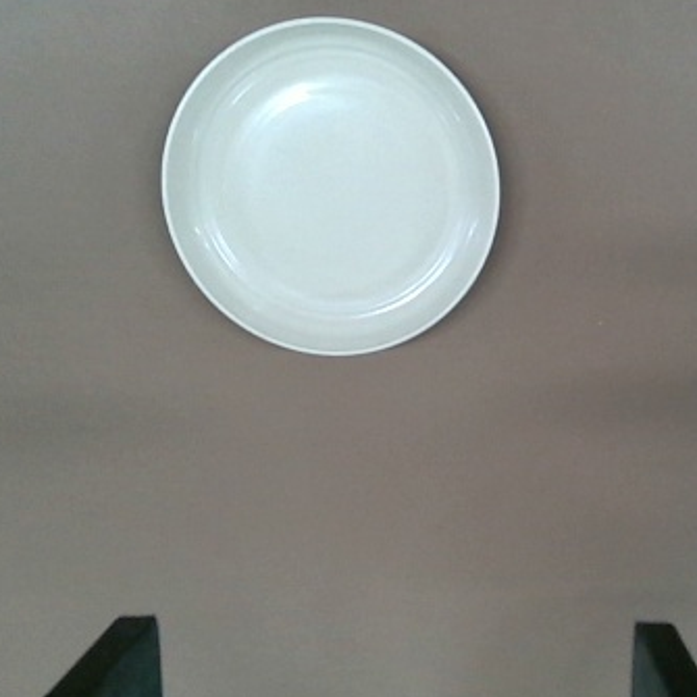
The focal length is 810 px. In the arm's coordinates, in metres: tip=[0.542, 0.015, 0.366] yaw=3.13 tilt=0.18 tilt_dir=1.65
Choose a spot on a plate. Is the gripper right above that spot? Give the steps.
Plate: pixel (329, 186)
Spot straight below the gripper: (423, 274)
Error right in the picture ≈ -0.057 m
Error up in the picture ≈ 0.055 m
Picture right, in the arm's axes = (cos(yaw), sin(yaw)) = (cos(3.13), sin(3.13)) = (-1.000, 0.012)
Picture up, in the arm's axes = (-sin(yaw), cos(yaw)) = (-0.012, -1.000)
Move = error right × picture right + error up × picture up = -0.057 × (-1.000, 0.012) + 0.055 × (-0.012, -1.000) = (0.056, -0.056) m
New position = tip + move = (0.542, 0.015) + (0.056, -0.056) = (0.598, -0.041) m
Length of the move = √(0.056² + (-0.056)²) = 0.079 m
Lined up (within 0.02 m)? 0.079 ≥ 0.02, so no
